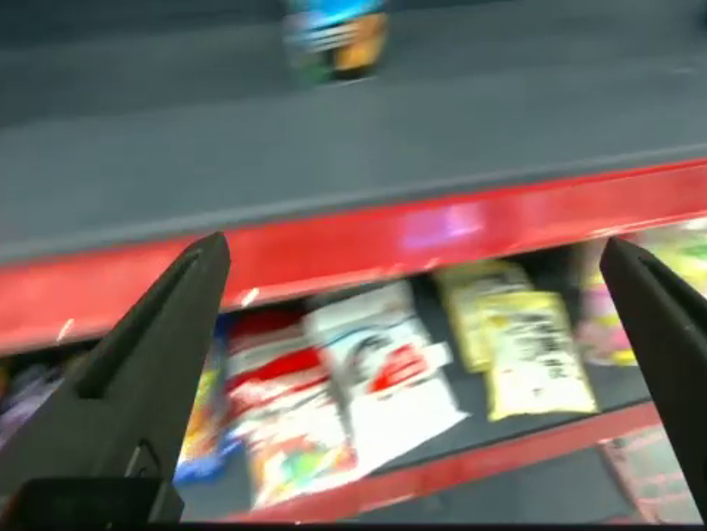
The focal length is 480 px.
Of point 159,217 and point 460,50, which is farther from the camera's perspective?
point 460,50

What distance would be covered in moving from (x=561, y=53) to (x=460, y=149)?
0.186 meters

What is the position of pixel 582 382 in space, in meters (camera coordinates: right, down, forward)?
(0.307, 0.157, 0.623)

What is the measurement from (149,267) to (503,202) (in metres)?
0.195

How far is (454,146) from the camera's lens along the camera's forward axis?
11.91 inches

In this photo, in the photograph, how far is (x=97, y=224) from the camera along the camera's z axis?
0.859 feet

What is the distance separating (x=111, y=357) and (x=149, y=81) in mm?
361

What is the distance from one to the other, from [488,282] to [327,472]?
0.366 metres

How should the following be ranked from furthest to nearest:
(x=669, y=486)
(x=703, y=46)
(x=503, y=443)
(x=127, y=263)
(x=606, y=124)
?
(x=669, y=486)
(x=503, y=443)
(x=703, y=46)
(x=606, y=124)
(x=127, y=263)

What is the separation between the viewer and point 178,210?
0.881 ft

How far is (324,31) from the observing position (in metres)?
0.350

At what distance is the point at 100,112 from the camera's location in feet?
1.181

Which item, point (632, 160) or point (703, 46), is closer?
point (632, 160)

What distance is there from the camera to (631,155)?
289 millimetres

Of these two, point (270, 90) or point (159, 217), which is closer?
point (159, 217)

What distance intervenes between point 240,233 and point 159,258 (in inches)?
1.67

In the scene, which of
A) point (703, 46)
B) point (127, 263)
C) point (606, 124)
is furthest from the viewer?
point (703, 46)

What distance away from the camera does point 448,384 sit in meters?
0.644

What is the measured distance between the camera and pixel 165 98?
1.226 ft

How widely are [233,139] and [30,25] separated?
26.5cm

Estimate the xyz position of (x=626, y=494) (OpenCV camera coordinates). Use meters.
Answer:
(0.534, 0.447, 0.899)

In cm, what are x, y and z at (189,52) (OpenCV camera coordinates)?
(-14.2, -18.5, 43.5)

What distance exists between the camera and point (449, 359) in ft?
2.203
